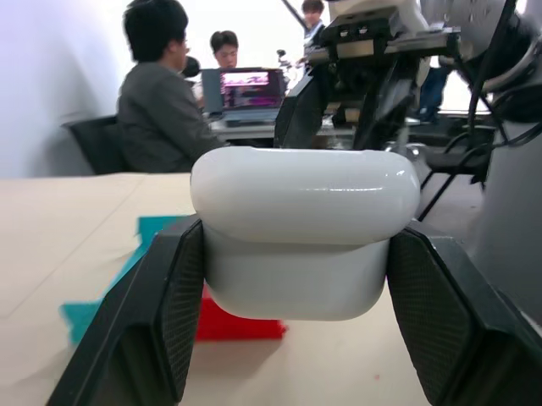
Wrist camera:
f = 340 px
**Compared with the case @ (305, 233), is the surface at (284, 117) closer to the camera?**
no

